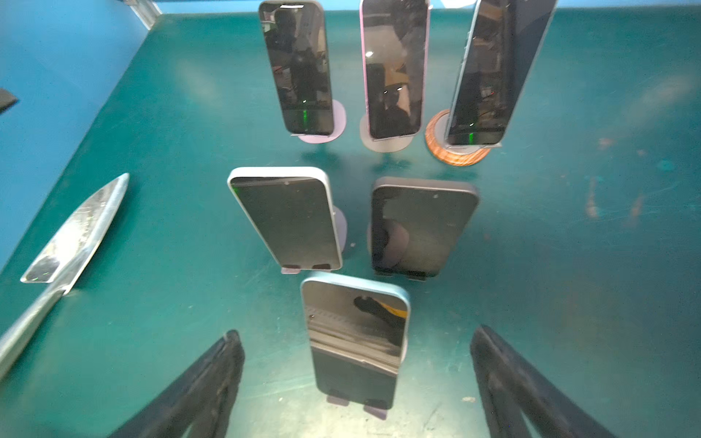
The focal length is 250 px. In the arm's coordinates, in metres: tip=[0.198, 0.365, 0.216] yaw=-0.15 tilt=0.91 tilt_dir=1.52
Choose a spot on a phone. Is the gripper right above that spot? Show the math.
Phone: pixel (283, 196)
Where the gripper would land: (364, 333)
Gap right in the picture ≈ -0.055 m
Gap up in the picture ≈ 0.085 m
Picture right, in the arm's axes = (cos(yaw), sin(yaw)) = (cos(-0.15), sin(-0.15)) = (0.989, -0.149)
Picture up, in the arm's axes = (-sin(yaw), cos(yaw)) = (0.149, 0.989)
Move = gap right × picture right + gap up × picture up = -0.055 × (0.989, -0.149) + 0.085 × (0.149, 0.989) = (-0.042, 0.092) m
Target = tip + move = (0.198, 0.365) + (-0.042, 0.092) = (0.156, 0.457) m
Distance to move = √((-0.042)² + 0.092²) = 0.101 m
Lined up (within 0.02 m)? 0.101 ≥ 0.02, so no
